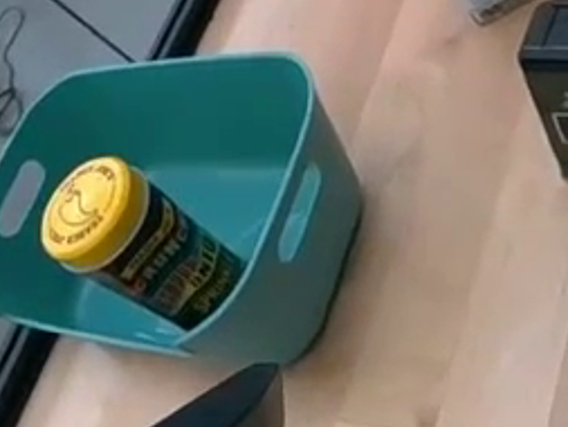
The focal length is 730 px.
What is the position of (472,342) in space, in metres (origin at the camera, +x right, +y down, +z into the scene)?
(0.082, 0.056, 0.306)

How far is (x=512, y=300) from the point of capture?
0.307m

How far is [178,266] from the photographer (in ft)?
1.078

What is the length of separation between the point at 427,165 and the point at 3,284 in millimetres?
240

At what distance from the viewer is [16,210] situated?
17.06 inches

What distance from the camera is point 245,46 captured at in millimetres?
503

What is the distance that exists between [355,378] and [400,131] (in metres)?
0.138

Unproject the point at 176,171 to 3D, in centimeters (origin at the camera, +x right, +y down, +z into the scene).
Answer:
(-6.4, -2.4, 45.9)

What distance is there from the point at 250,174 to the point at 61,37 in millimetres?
2314

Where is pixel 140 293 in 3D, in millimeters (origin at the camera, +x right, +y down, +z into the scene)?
(-62, 36, 327)

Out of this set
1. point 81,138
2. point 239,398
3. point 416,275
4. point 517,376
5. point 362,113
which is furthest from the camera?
point 81,138

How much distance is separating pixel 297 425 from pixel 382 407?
4.4cm

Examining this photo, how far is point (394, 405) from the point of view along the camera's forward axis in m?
0.310

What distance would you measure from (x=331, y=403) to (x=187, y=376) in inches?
3.52

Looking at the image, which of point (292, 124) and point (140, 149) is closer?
point (292, 124)

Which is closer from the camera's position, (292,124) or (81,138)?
(292,124)

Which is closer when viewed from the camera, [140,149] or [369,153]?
[369,153]

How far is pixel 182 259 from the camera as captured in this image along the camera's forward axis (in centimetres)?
33.0

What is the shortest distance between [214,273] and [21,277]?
141 mm

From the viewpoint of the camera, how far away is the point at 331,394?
33.1cm

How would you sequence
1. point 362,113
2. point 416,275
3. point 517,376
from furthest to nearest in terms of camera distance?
point 362,113, point 416,275, point 517,376

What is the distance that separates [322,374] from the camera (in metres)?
0.339

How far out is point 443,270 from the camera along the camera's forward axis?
0.333m
